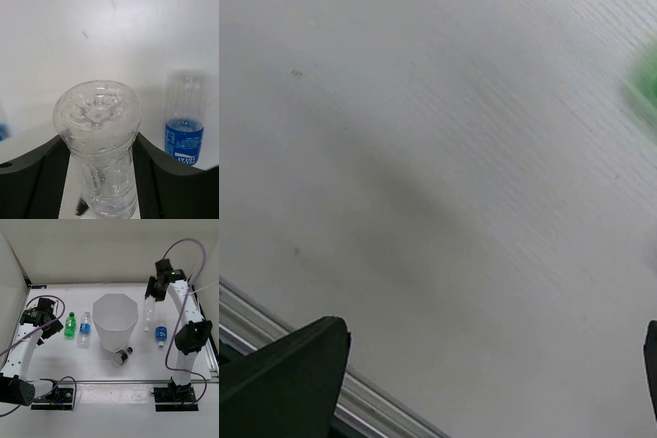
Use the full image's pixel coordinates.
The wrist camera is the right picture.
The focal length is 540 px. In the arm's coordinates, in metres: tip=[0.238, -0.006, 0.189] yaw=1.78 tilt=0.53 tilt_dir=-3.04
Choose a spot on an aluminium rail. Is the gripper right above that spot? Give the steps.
Aluminium rail: at (247, 319)
Spot straight below the gripper: (487, 191)
Error right in the picture ≈ -0.159 m
Error up in the picture ≈ -0.084 m
Picture right, in the arm's axes = (cos(yaw), sin(yaw)) = (cos(1.78), sin(1.78)) = (-0.208, 0.978)
Picture up, in the arm's axes = (-sin(yaw), cos(yaw)) = (-0.978, -0.208)
Move = error right * picture right + error up * picture up = -0.159 * (-0.208, 0.978) + (-0.084) * (-0.978, -0.208) = (0.115, -0.138) m
New position = tip + move = (0.238, -0.006) + (0.115, -0.138) = (0.353, -0.144) m
Distance to move = sqrt(0.115^2 + (-0.138)^2) = 0.180 m
Lined up (within 0.02 m)? 0.180 >= 0.02, so no
